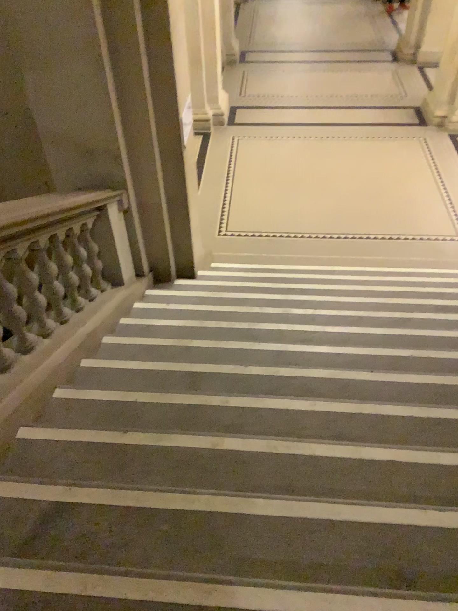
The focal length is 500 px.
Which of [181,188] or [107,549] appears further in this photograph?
[181,188]

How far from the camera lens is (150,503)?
1661 mm

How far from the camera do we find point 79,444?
203cm

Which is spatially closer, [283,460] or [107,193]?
[283,460]

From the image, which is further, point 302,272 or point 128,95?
point 302,272

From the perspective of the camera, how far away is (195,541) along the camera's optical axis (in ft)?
5.14

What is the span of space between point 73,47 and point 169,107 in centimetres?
76

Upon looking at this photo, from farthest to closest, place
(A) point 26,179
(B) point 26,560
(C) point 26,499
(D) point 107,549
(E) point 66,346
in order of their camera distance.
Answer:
(A) point 26,179
(E) point 66,346
(C) point 26,499
(D) point 107,549
(B) point 26,560

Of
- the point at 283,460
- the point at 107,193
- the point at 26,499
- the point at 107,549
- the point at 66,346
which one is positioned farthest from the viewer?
the point at 107,193

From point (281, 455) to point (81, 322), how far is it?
1.53 meters

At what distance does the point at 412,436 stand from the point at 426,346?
107 cm

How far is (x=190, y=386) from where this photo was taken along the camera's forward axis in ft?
8.36

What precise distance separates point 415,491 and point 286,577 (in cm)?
63

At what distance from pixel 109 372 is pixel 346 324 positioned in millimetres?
1627

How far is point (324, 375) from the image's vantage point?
2684 millimetres

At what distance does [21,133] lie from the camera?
3480 mm

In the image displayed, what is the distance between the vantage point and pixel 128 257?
388 centimetres

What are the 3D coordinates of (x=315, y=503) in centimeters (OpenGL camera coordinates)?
(28, -66, -164)

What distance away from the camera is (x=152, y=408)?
7.68ft

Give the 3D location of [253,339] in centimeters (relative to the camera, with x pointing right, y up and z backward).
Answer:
(16, -25, -320)

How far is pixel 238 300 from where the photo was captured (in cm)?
393

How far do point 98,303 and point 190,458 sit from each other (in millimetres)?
1634

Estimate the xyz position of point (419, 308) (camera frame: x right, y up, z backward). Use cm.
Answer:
(141, -6, -369)
